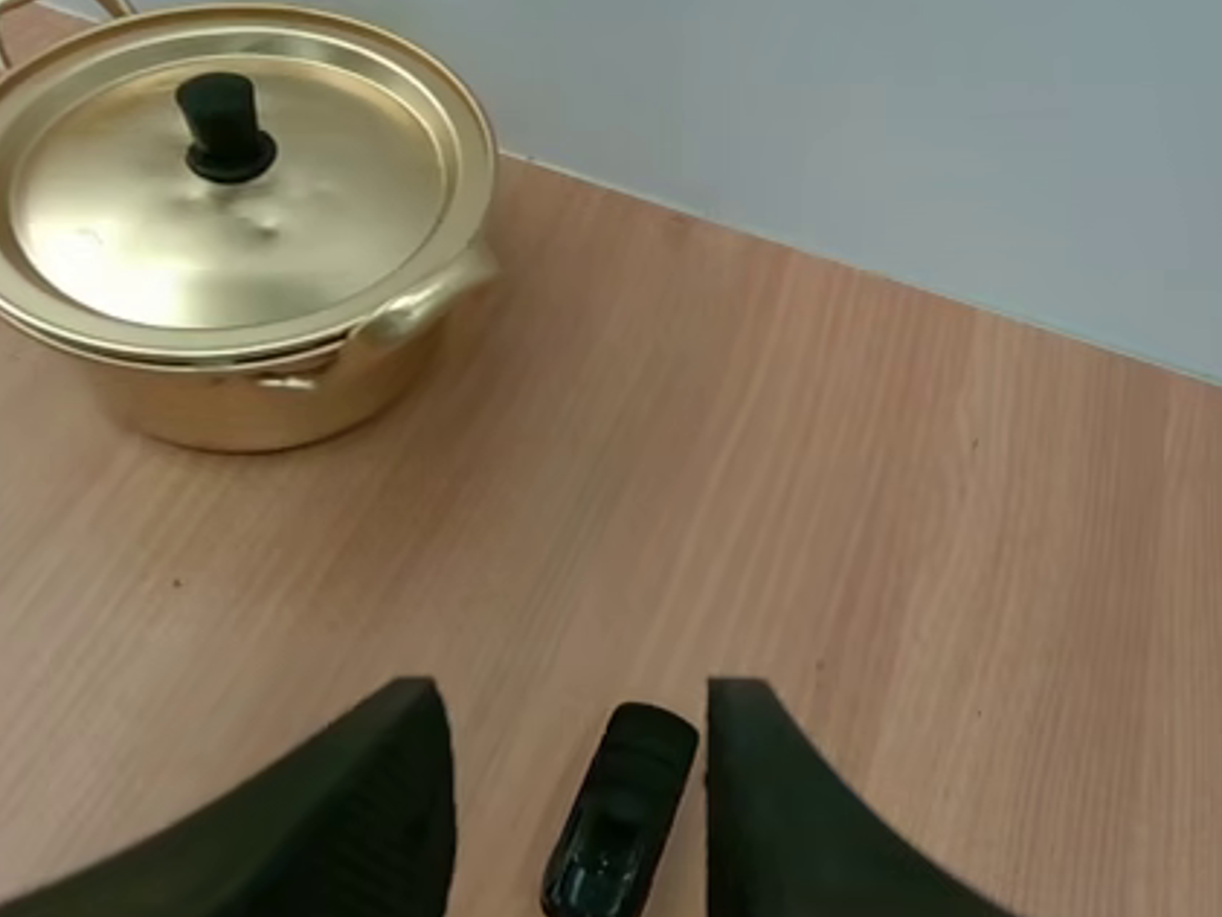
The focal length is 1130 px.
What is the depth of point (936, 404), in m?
0.43
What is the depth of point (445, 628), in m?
0.35
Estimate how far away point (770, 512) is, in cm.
39.4
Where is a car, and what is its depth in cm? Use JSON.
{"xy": [619, 816], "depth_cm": 30.7}
